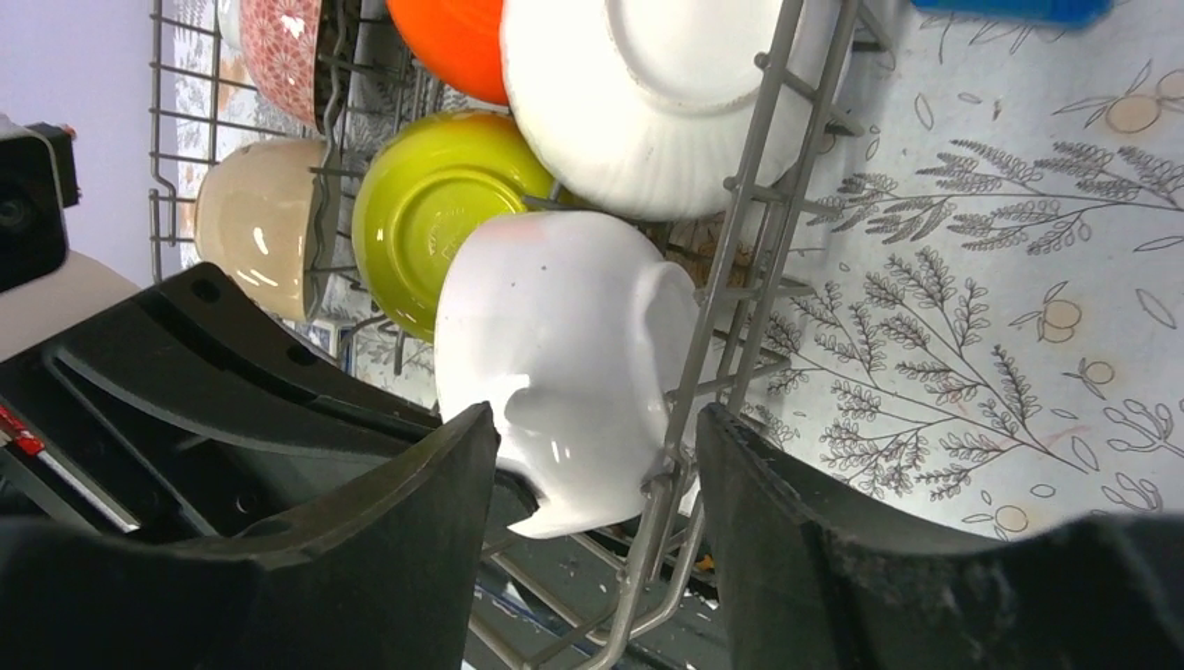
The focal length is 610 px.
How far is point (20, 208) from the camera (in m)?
0.157
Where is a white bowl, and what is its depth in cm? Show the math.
Position in the image: (568, 310)
Endpoints: (435, 345), (663, 398)
Apparent size = sqrt((663 - 435)**2 + (398 - 345)**2) = 234 px
Actual size ~ 6.4 cm
Depth = focal length * actual size / apparent size = 610 * 6.4 / 234 = 16.7 cm
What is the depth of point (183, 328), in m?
0.167
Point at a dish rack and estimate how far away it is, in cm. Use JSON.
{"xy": [742, 292], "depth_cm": 16.8}
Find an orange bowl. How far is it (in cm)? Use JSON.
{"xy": [450, 28], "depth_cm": 22.9}
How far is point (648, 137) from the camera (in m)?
0.172
